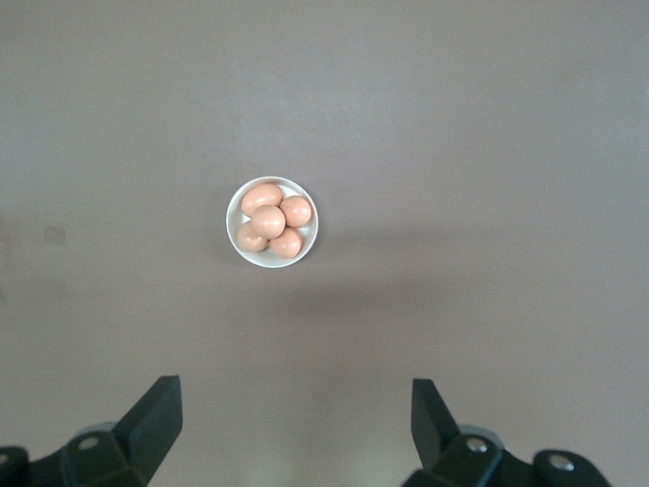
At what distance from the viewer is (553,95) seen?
1.703 feet

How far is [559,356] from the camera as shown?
0.595 m

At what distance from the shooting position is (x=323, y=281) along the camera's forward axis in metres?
0.574

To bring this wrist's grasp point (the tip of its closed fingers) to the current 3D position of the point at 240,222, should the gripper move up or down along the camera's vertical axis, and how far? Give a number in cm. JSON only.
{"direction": "up", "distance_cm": 9.0}

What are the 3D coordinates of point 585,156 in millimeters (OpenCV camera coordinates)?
(356, -122, 535)

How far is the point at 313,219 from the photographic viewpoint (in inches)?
20.26

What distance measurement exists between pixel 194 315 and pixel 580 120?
23.98 inches

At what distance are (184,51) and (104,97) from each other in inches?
4.94

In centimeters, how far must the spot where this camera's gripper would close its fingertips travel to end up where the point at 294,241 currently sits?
35.7

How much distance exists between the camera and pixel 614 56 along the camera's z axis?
509 mm

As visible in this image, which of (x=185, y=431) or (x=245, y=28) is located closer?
(x=245, y=28)

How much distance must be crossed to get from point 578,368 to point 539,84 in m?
0.425

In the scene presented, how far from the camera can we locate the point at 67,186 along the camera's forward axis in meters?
0.548

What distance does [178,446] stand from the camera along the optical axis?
0.630m

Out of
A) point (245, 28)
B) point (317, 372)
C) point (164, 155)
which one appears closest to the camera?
point (245, 28)

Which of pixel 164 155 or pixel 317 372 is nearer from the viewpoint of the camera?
pixel 164 155

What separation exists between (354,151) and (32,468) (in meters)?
0.485

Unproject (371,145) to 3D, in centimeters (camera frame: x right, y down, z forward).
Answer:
(6.1, -13.5, 53.4)

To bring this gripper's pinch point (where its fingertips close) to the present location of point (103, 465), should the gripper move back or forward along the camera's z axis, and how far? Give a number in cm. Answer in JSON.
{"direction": "back", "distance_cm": 6.6}

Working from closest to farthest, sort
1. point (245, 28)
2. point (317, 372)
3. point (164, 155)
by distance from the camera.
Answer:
point (245, 28) < point (164, 155) < point (317, 372)

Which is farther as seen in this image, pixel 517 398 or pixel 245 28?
pixel 517 398

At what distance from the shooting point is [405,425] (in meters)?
0.620

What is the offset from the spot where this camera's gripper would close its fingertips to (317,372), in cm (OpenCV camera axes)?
(-0.3, 13.7, 43.9)

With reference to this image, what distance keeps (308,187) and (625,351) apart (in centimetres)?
54.0

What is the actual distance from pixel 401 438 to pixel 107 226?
0.552 m

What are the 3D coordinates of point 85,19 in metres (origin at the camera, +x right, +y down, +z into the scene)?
(-0.313, -0.292, 0.504)

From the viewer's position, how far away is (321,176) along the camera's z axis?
54.3cm
